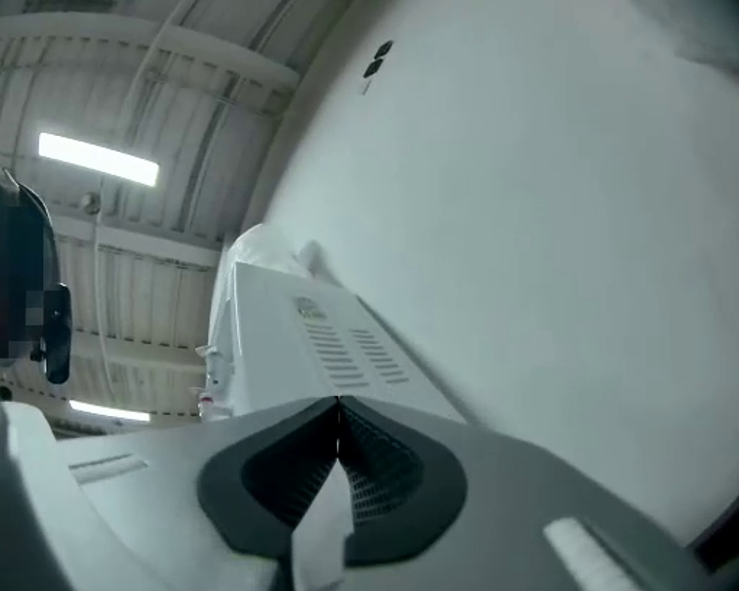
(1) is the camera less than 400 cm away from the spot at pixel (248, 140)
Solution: Yes.
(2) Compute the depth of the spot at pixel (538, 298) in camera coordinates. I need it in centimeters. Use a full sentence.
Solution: The scene depth at the spot at pixel (538, 298) is 25.5 cm.
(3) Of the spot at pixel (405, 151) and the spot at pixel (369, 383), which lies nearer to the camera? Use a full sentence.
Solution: Of the spot at pixel (405, 151) and the spot at pixel (369, 383), the lower depth value goes to the spot at pixel (369, 383).
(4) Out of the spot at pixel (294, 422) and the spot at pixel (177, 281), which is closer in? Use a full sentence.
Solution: Of the two, the spot at pixel (294, 422) and the spot at pixel (177, 281), the one nearest the camera is the spot at pixel (294, 422).
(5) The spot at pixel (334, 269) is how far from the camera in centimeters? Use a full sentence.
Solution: In camera coordinates, the spot at pixel (334, 269) has a depth of 62.5 cm.
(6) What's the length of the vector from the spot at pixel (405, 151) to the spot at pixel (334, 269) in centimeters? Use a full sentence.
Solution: A string stretched from the spot at pixel (405, 151) to the spot at pixel (334, 269) would measure 37.1 cm.
